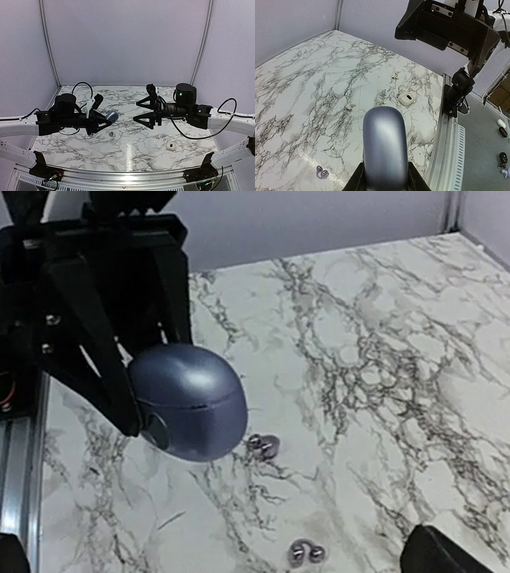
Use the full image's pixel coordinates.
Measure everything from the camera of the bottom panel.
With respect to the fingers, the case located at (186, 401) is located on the left.
